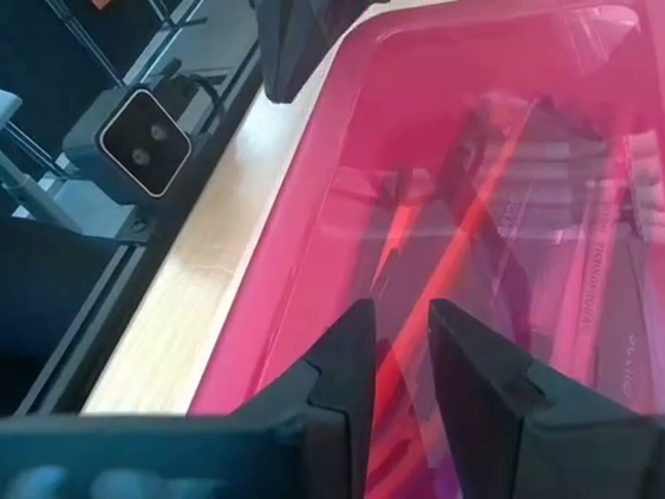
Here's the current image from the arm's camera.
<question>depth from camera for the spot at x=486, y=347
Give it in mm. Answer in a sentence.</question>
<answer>From the viewpoint of this photo, the spot at x=486, y=347 is 78 mm away.</answer>
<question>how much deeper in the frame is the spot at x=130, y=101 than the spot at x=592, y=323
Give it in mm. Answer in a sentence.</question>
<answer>Measured from the camera, the spot at x=130, y=101 sits behind the spot at x=592, y=323 by 93 mm.</answer>
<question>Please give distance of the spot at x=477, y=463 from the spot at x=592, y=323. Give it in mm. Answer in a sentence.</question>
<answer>The 3D distance between the spot at x=477, y=463 and the spot at x=592, y=323 comes to 79 mm.</answer>
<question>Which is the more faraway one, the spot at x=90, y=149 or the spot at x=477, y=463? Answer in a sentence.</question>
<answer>Comparing the spot at x=477, y=463 and the spot at x=90, y=149, the more distant object is the spot at x=90, y=149.</answer>
